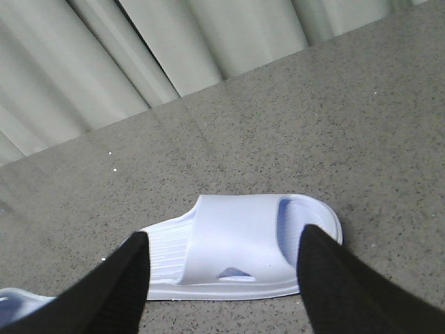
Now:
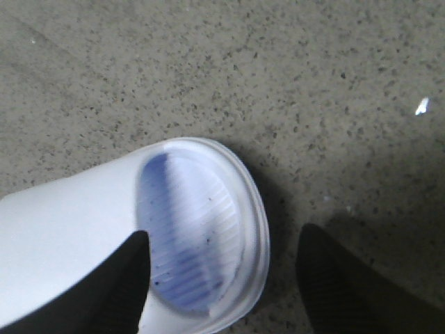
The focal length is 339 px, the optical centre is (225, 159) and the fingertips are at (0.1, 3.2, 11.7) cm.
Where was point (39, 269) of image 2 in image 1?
[225, 224]
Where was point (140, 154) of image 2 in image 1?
[278, 195]
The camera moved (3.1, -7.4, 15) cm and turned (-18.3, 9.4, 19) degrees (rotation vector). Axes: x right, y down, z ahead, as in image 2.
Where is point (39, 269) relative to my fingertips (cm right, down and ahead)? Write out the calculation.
Match in image 1: (225, 224)
Lens distortion: small
Without the rotation = (225, 224) rotated by (18.3, -9.4, -19) degrees = (173, 122)
Shift in y = 122 - 269 = -147 px
Pixels from centre = 122 - 159 = -37 px
Depth = (focal length * move down - pixels from centre * move ahead) / shift = (339 * (-7.4) - (-37) * 15) / (-147) = (-2508.6 - (-555)) / (-147) = -1953.6 / (-147) = 13.3 cm
Right of the camera = (x - centre x) * depth / focal length = (39 - 225) * 13.3 / 339 = -7.3 cm
Down from the camera = (y - centre y) * depth / focal length = (269 - 159) * 13.3 / 339 = 4.3 cm
Offset = (right, down, depth) - fingertips = (-7.3, 4.3, 13.3) - (0.1, 3.2, 11.7) = (-7.4, 1.1, 1.6) cm
Would closing now pinch that exact spot? no
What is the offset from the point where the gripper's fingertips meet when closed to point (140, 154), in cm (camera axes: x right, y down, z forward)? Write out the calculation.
Match in image 1: (278, 195)
Lens distortion: small
Without the rotation = (278, 195) rotated by (18.3, -9.4, -19) degrees = (214, 77)
Shift in y = 77 - 154 = -77 px
Pixels from centre = 77 - 159 = -82 px
Depth = (focal length * move down - pixels from centre * move ahead) / shift = (339 * (-7.4) - (-82) * 15) / (-77) = (-2508.6 - (-1230)) / (-77) = -1278.6 / (-77) = 16.6 cm
Right of the camera = (x - centre x) * depth / focal length = (140 - 225) * 16.6 / 339 = -4.2 cm
Down from the camera = (y - centre y) * depth / focal length = (154 - 159) * 16.6 / 339 = -0.2 cm
Offset = (right, down, depth) - fingertips = (-4.2, -0.2, 16.6) - (0.1, 3.2, 11.7) = (-4.3, -3.4, 4.9) cm
Would closing now pinch that exact spot? no
